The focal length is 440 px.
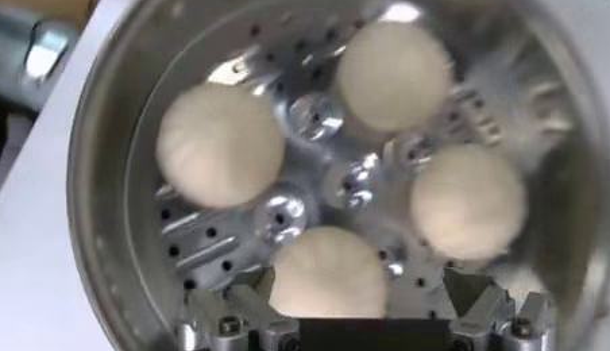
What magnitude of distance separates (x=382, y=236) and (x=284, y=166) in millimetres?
83

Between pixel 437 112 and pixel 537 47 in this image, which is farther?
pixel 437 112

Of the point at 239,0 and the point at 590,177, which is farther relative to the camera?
the point at 239,0

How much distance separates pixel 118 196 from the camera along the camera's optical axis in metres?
0.256

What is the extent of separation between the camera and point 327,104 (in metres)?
0.309

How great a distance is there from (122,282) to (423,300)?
18.9cm

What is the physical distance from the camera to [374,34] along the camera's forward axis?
0.953 feet

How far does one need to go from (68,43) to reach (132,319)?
2.935 feet

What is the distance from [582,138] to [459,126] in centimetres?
8.7

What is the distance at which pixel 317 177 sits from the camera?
11.90 inches

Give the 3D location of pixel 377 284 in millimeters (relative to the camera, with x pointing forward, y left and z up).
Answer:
(268, -45, -66)

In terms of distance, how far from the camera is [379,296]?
0.269m

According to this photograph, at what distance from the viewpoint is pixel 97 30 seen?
1.497ft

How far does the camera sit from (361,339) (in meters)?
0.153

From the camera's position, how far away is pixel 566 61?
25.1 cm

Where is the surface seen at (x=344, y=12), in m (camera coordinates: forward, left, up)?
(0.320, -0.030, 0.119)

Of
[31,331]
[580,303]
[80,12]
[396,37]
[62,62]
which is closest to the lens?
[580,303]

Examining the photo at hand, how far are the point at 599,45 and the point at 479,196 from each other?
40.4 centimetres

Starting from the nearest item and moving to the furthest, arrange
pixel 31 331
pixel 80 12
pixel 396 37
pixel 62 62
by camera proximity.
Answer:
pixel 396 37 → pixel 31 331 → pixel 62 62 → pixel 80 12

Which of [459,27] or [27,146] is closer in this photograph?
[459,27]

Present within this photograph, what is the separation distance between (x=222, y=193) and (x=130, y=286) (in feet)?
0.227

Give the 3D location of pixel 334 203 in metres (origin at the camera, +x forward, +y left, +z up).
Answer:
(0.301, -0.020, -0.019)

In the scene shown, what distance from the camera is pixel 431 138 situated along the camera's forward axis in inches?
12.26
